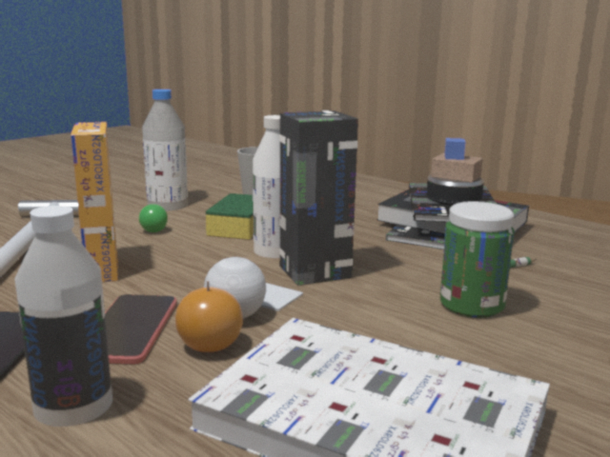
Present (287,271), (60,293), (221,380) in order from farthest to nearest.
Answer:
(287,271) → (221,380) → (60,293)

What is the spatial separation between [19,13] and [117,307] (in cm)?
120.5

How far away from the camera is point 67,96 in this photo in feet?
5.719

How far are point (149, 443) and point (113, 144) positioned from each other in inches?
48.98

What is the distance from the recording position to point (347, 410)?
490mm

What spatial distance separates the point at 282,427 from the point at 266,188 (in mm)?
428

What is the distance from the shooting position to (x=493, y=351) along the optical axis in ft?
2.089

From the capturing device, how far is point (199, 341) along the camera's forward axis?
60.2 centimetres

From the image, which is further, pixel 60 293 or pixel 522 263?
pixel 522 263

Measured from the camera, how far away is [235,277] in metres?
0.663

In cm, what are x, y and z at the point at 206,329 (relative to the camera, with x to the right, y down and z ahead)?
(-9.1, 9.4, 59.7)

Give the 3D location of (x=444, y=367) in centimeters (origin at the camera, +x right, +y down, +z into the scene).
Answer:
(12.0, 12.0, 55.2)

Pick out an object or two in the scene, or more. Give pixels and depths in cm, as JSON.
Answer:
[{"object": "ball", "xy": [152, 218], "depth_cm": 94.5}, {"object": "phone", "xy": [135, 326], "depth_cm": 66.0}, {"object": "cube", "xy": [455, 149], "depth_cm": 96.6}, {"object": "sponge", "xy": [232, 217], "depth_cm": 93.9}]

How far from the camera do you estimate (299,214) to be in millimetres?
757

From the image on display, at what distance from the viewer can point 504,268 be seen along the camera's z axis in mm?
692

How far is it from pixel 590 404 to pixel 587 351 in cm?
9.8

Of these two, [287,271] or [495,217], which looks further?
[287,271]

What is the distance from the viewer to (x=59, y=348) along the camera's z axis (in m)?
0.490
